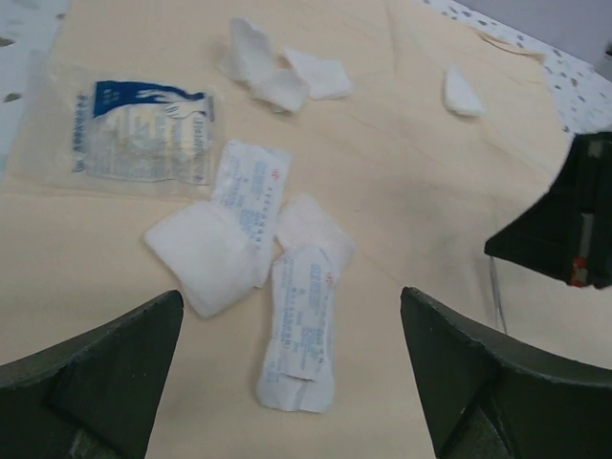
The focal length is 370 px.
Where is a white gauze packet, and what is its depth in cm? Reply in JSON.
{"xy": [296, 382], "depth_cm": 23.5}
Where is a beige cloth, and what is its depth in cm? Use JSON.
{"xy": [419, 181], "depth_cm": 36.6}
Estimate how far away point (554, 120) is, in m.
0.544
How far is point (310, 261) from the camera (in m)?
0.271
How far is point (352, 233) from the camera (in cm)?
30.8
